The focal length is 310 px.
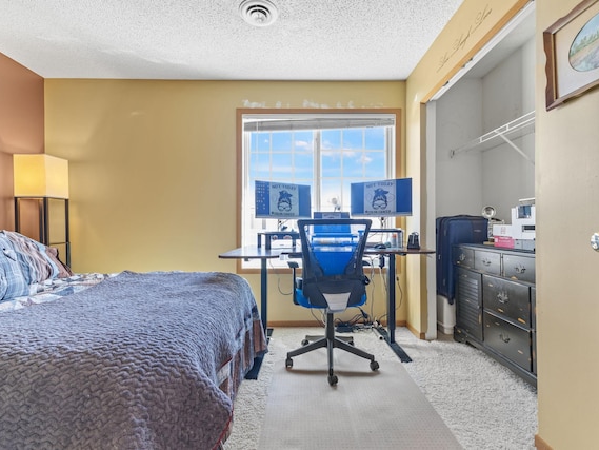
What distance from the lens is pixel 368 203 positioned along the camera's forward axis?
2.88 m

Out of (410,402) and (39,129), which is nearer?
(410,402)

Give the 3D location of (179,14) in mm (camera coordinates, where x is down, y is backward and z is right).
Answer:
(-1445, -2153, -824)

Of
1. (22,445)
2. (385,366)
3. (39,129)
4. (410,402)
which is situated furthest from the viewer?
(39,129)

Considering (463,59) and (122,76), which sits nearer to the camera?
(463,59)

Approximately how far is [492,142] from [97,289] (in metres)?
3.21

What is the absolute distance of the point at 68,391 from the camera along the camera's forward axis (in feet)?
2.54

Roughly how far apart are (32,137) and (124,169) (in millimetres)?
813

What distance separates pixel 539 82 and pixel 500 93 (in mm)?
1726

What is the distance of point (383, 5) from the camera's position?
209 centimetres

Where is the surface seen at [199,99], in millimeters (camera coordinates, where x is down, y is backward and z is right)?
(-1253, -3137, -1000)

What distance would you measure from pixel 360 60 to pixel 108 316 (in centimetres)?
271

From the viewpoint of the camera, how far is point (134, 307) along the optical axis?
1.28 meters

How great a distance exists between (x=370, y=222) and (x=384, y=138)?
5.31ft

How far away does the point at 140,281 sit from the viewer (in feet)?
5.82

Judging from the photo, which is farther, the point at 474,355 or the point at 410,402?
the point at 474,355

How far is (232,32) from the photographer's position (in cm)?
235

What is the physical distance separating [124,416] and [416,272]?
2.70 m

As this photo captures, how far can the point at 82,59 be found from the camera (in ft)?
8.89

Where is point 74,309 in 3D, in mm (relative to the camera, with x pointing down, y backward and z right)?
(338, -1258, -904)

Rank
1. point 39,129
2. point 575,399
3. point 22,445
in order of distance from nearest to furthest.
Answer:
point 22,445, point 575,399, point 39,129

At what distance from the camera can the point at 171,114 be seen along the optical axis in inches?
123

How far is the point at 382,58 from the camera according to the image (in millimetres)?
2744
